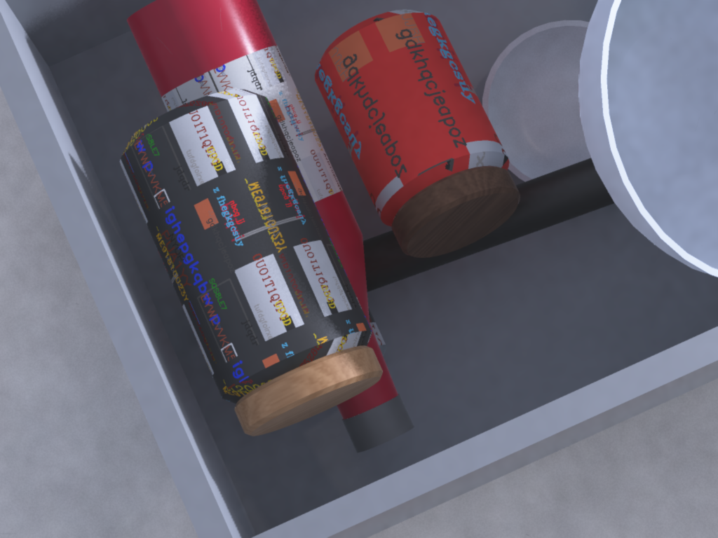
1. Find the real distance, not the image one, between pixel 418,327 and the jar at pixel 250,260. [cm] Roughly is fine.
approx. 21 cm
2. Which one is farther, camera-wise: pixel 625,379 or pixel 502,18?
pixel 502,18
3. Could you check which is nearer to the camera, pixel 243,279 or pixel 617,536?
pixel 243,279
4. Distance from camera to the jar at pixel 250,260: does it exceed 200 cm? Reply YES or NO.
NO
